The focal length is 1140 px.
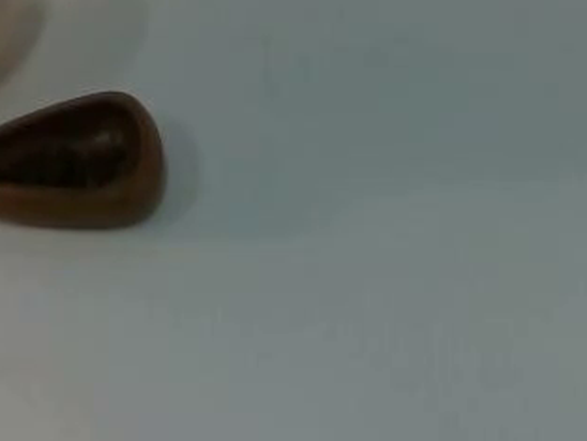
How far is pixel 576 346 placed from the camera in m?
0.473

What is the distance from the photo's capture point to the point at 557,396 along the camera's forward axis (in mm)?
456

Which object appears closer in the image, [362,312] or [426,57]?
[362,312]

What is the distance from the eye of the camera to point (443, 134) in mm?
571

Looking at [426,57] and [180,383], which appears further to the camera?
[426,57]

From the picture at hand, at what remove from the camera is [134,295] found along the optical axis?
0.511 metres

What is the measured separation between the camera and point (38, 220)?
53.6 cm

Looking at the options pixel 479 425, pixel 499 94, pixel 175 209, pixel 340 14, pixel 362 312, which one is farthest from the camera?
pixel 340 14

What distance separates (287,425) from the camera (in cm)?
45.7

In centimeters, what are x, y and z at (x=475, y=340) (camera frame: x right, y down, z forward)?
(7.7, 5.1, 47.9)

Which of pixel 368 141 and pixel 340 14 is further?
pixel 340 14

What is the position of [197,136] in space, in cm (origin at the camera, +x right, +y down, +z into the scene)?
(-4.8, -4.2, 58.2)

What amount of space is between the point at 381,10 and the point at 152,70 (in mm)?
131

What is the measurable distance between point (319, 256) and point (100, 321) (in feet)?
0.331

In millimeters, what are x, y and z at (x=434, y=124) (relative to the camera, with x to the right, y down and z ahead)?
(71, -48, 576)

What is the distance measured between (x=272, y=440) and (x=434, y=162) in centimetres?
17.4

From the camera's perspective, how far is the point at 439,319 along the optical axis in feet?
1.602

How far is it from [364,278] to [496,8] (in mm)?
210

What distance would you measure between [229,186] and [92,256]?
73mm

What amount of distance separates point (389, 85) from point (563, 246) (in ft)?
0.458

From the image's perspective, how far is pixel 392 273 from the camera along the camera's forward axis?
509 millimetres

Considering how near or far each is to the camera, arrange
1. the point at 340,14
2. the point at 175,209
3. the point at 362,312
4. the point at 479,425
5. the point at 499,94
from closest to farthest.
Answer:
the point at 479,425, the point at 362,312, the point at 175,209, the point at 499,94, the point at 340,14

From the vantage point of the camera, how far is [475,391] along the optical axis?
46.1 cm
